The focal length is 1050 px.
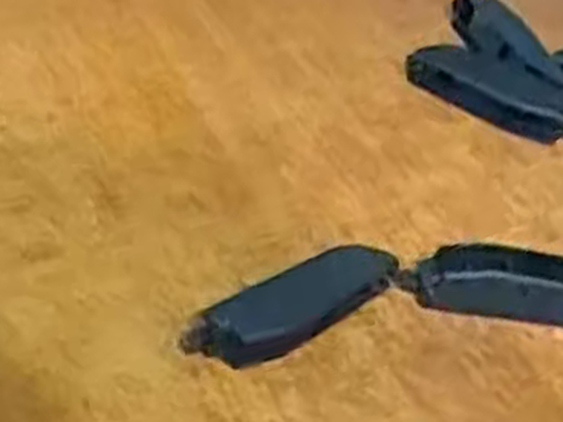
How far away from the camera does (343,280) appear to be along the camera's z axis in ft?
1.10

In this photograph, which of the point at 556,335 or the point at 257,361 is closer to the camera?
the point at 257,361

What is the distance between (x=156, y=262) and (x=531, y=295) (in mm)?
122

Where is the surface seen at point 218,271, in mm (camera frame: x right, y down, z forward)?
(-21, 20, 353)

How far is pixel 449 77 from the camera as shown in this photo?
1.480ft

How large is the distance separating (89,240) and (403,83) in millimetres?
165

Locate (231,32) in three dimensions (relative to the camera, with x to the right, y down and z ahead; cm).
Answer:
(-2.2, -7.8, 46.2)

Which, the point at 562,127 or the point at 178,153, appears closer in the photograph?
the point at 178,153

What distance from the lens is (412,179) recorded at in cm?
40.2

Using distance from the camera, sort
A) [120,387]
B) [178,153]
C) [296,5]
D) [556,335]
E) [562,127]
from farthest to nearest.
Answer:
[296,5] → [562,127] → [178,153] → [556,335] → [120,387]

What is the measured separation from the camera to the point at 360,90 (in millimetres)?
444

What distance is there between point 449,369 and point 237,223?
0.291 feet

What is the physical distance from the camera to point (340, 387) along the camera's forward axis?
1.055ft

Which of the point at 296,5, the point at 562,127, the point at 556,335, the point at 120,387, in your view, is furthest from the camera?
the point at 296,5

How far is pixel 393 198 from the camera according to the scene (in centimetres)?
39.4

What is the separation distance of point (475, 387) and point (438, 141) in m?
0.12

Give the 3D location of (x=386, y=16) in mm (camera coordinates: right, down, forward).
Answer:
(47, -88, 485)

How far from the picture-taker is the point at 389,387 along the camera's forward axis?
325 millimetres

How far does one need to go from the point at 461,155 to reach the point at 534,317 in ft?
0.28

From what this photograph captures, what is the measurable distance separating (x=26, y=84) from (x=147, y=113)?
0.05 metres

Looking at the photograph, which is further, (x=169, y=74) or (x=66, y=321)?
(x=169, y=74)

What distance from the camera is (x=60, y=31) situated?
17.40 inches

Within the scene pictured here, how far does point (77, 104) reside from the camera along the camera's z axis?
16.01 inches
